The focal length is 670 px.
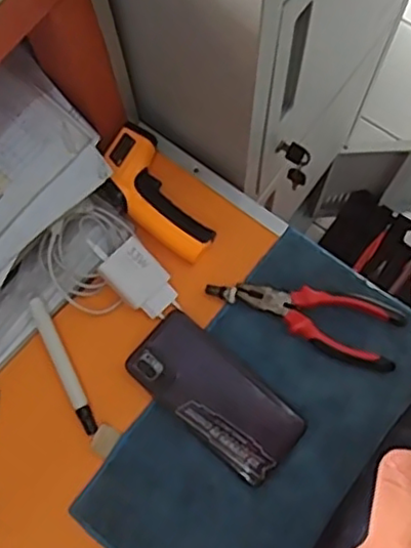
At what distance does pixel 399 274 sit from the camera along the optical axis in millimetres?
1446

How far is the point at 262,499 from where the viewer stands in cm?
60.8

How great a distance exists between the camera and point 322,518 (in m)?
0.602

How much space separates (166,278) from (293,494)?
0.739ft

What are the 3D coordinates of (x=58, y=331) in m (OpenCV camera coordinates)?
(-0.143, 0.056, 0.647)

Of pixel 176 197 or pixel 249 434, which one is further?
pixel 176 197

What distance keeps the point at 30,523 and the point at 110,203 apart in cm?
31.2

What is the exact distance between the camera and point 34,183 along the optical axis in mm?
572

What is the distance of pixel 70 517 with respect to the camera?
0.606m

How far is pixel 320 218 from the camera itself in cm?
154.4

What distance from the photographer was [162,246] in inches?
26.16

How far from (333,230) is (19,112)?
1.081m

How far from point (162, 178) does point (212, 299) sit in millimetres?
138

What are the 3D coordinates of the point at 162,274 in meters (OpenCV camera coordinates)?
(-0.042, 0.000, 0.643)

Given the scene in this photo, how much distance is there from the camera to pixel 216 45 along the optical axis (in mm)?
519

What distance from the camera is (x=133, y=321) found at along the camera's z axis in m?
0.647

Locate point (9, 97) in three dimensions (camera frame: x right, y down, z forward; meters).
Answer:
(-0.173, -0.156, 0.575)

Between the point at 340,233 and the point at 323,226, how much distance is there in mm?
42

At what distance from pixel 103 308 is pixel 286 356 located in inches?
7.12
